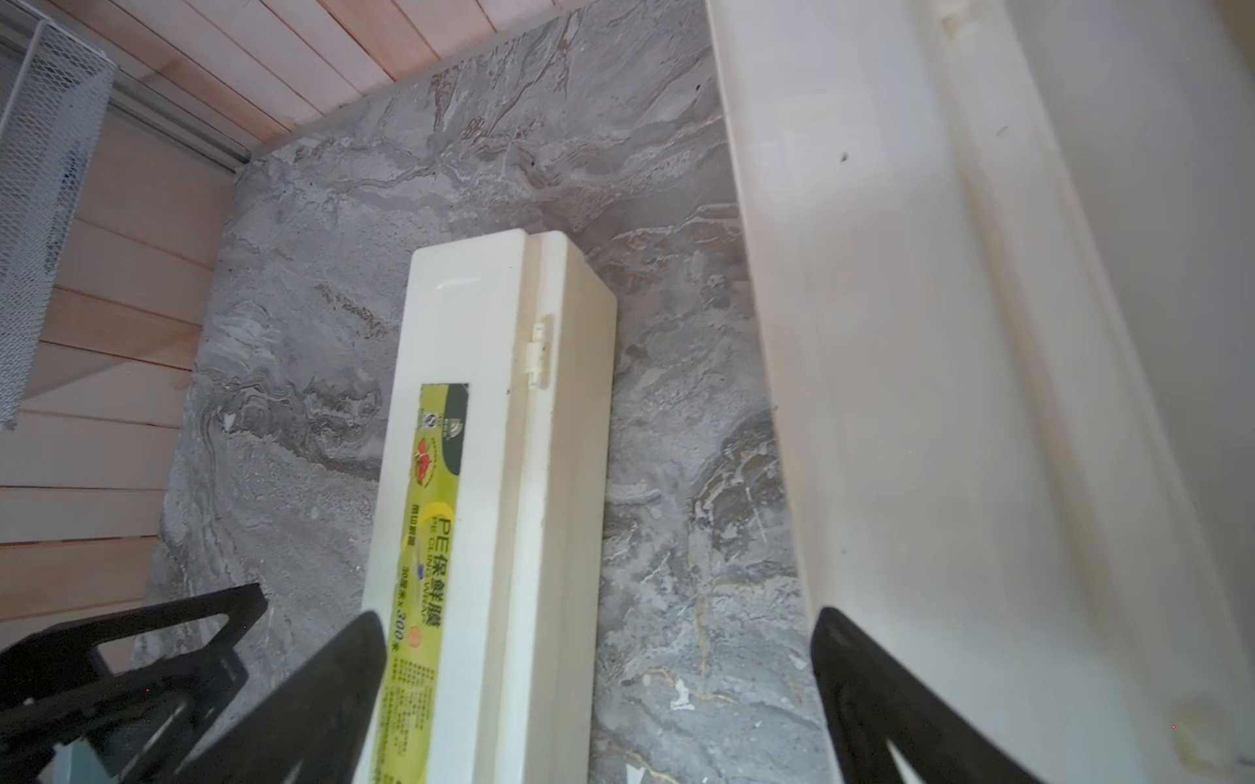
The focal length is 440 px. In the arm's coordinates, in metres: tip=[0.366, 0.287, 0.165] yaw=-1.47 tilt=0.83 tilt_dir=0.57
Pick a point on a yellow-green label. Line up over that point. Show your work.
Yellow-green label: pixel (420, 594)
Going straight down, the gripper lands at: (735, 563)
Offset right in the picture ≈ -0.121 m
Offset up in the picture ≈ -0.010 m
Picture right, in the arm's axes = (cos(yaw), sin(yaw)) = (cos(-1.47), sin(-1.47)) = (0.101, -0.995)
Picture up, in the arm's axes = (-sin(yaw), cos(yaw)) = (0.995, 0.101)
Move = offset right × picture right + offset up × picture up = -0.121 × (0.101, -0.995) + (-0.010) × (0.995, 0.101) = (-0.022, 0.119) m
Target = tip + move = (0.366, 0.287) + (-0.022, 0.119) = (0.344, 0.406) m
Distance to move = √((-0.022)² + 0.119²) = 0.121 m
Lined up already (within 0.02 m)? 0.121 ≥ 0.02, so no
